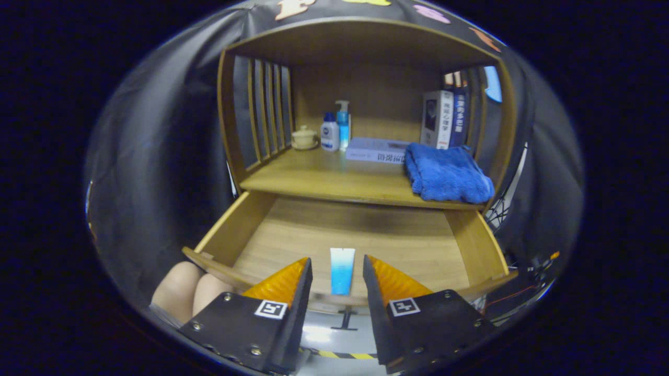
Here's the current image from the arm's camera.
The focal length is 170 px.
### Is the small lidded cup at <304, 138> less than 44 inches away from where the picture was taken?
yes

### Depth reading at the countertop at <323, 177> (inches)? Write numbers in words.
fourteen inches

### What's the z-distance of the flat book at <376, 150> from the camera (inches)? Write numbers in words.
seventeen inches

